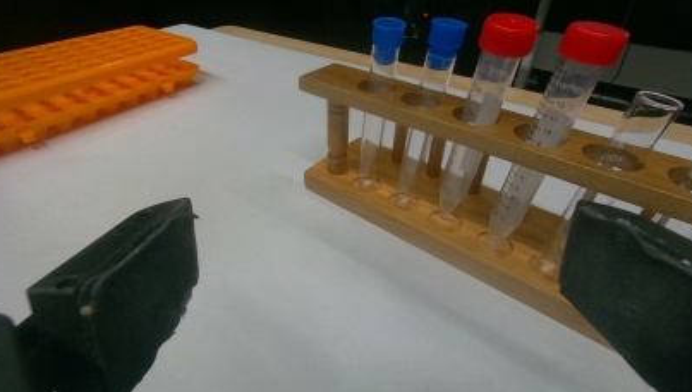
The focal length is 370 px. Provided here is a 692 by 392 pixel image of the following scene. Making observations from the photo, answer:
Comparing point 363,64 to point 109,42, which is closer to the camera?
point 109,42

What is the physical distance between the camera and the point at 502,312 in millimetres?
196

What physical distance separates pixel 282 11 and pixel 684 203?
1679mm

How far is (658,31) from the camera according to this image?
1.485m

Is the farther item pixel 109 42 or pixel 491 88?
pixel 109 42

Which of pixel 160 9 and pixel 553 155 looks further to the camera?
pixel 160 9

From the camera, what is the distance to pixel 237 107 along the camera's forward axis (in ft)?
1.267

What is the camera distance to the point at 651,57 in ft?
4.356

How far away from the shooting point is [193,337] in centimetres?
18.3

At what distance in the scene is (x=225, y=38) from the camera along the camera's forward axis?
1.895ft

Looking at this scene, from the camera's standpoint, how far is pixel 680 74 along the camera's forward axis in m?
1.315

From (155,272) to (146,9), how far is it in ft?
4.597

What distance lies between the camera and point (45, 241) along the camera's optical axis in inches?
9.13

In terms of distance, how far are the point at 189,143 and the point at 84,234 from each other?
4.69 inches

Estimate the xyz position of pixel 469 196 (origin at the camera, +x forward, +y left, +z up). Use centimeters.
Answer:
(24.5, -8.1, -0.1)

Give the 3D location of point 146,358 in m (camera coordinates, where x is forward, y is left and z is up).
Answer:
(0.067, 0.036, -0.029)

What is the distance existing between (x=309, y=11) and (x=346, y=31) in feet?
0.564

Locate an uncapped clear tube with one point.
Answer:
(629, 133)
